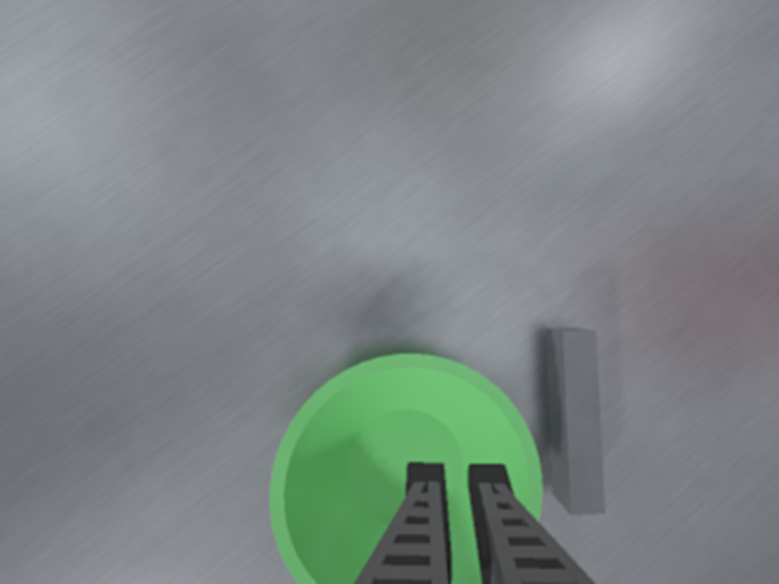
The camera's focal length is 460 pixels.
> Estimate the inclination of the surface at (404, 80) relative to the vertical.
90 degrees
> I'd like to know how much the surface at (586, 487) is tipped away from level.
0 degrees
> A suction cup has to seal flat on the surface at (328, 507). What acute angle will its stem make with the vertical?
45 degrees
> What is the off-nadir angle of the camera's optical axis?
1 degree
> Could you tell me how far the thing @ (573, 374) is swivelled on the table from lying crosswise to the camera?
89 degrees
